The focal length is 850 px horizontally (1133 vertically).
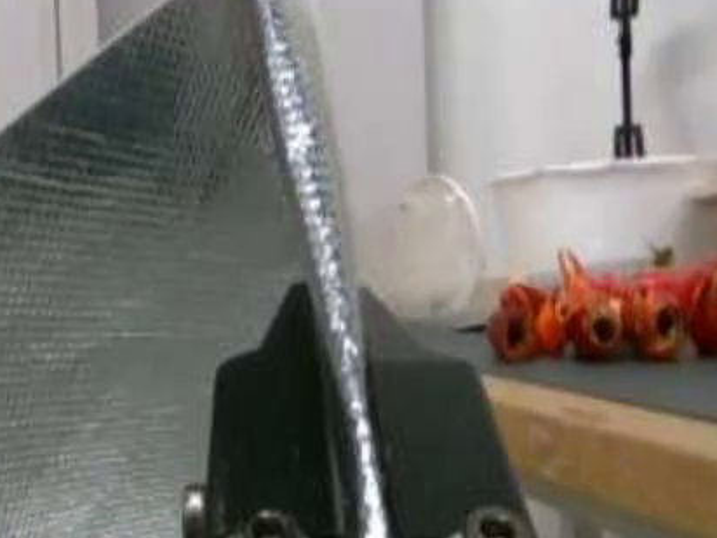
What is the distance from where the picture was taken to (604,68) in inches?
49.49

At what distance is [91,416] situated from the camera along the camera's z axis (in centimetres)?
16.8

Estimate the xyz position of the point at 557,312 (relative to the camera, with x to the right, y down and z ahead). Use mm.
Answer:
(107, 19, 478)

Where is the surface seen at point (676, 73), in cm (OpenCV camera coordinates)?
(40.4, -18.6, 114.6)

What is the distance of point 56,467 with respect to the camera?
167 millimetres

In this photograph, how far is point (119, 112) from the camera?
0.16 m

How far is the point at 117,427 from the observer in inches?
6.66

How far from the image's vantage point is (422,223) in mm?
649

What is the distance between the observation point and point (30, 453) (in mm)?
165

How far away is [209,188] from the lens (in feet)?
0.54

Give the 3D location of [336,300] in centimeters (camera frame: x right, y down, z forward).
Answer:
(-0.3, 0.4, 12.5)

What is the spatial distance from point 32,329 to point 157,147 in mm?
37

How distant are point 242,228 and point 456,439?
2.68 inches

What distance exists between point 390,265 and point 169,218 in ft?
1.57

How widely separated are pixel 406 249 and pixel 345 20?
0.95 meters

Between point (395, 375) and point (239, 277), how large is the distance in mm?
55

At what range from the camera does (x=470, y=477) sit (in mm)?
108

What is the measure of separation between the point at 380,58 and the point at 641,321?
3.852ft
